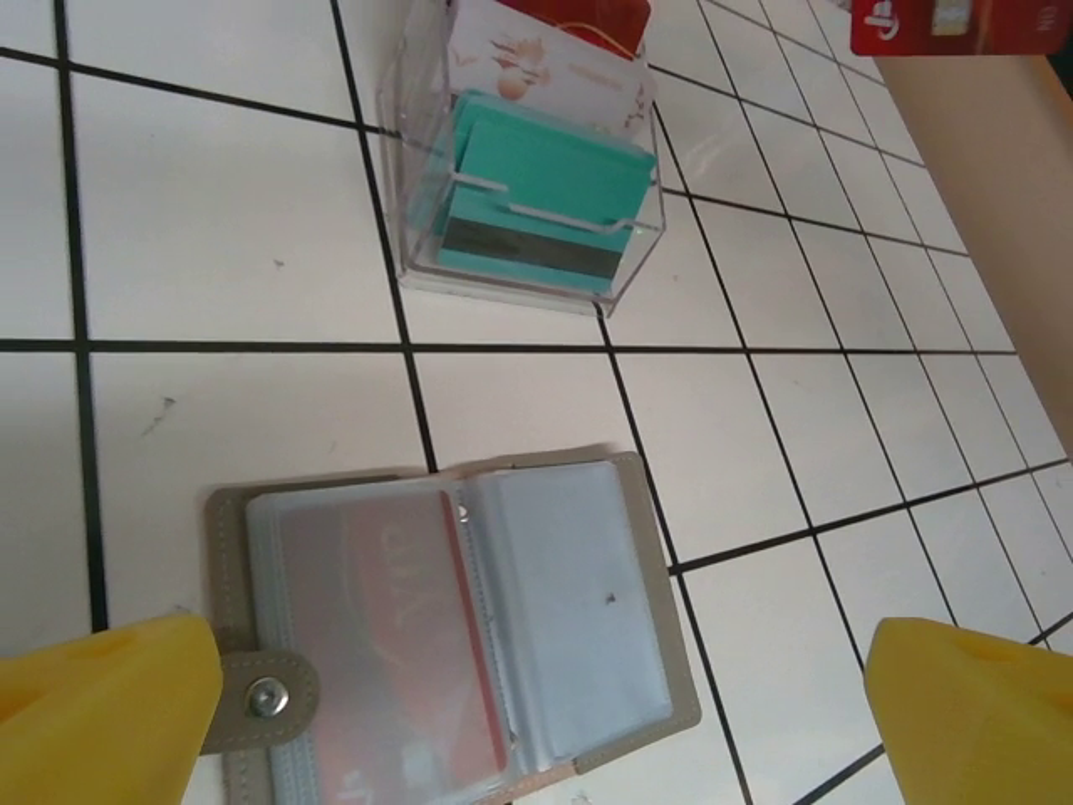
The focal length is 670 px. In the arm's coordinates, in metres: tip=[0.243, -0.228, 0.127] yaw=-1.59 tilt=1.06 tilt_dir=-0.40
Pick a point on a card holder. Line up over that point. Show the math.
Card holder: at (549, 745)
Spot straight below the gripper: (325, 692)
Gap right in the image ≈ 0.075 m
Gap up in the image ≈ -0.011 m
Image right, in the arm's axes = (cos(yaw), sin(yaw)) = (cos(-1.59), sin(-1.59)) = (-0.019, -1.000)
Image up, in the arm's axes = (-sin(yaw), cos(yaw)) = (1.000, -0.019)
Move = gap right · image right + gap up · image up = 0.075 · (-0.019, -1.000) + (-0.011) · (1.000, -0.019) = (-0.012, -0.075) m
New position = tip + move = (0.243, -0.228) + (-0.012, -0.075) = (0.231, -0.303) m
Distance to move = √((-0.012)² + (-0.075)²) = 0.076 m
Lined up before moving (within 0.02 m)? 0.076 ≥ 0.02, so no
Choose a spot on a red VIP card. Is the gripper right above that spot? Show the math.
Red VIP card: at (889, 25)
Spot straight below the gripper: (325, 692)
Gap right in the image ≈ 0.095 m
Gap up in the image ≈ 0.173 m
Image right, in the arm's axes = (cos(yaw), sin(yaw)) = (cos(-1.59), sin(-1.59)) = (-0.019, -1.000)
Image up, in the arm's axes = (-sin(yaw), cos(yaw)) = (1.000, -0.019)
Move = gap right · image right + gap up · image up = 0.095 · (-0.019, -1.000) + 0.173 · (1.000, -0.019) = (0.171, -0.098) m
New position = tip + move = (0.243, -0.228) + (0.171, -0.098) = (0.414, -0.326) m
Distance to move = √(0.171² + (-0.098)²) = 0.197 m
Lined up (within 0.02 m)? 0.197 ≥ 0.02, so no
